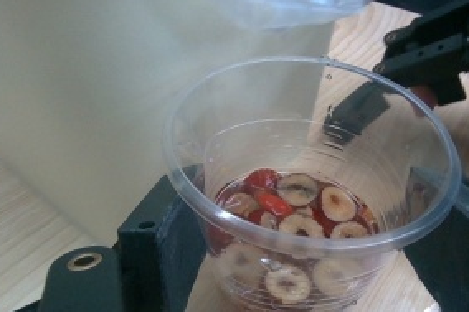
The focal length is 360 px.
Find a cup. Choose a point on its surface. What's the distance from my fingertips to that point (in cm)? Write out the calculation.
Where the fingertips would meet: at (303, 205), depth ~ 11.4 cm
Cup: at (273, 114), depth ~ 10.7 cm
Ahead = object depth - fingertip depth = 10.7 - 11.4 = -0.7 cm
Right of the fingertips ~ -0.9 cm
Down from the fingertips ~ -2.7 cm
Total distance = sqrt(ahead**2 + right**2 + down**2) = sqrt((-0.7)**2 + (-0.9)**2 + (-2.7)**2) = 2.9 cm
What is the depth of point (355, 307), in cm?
15.3
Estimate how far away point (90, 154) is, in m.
0.113
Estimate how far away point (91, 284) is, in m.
0.061
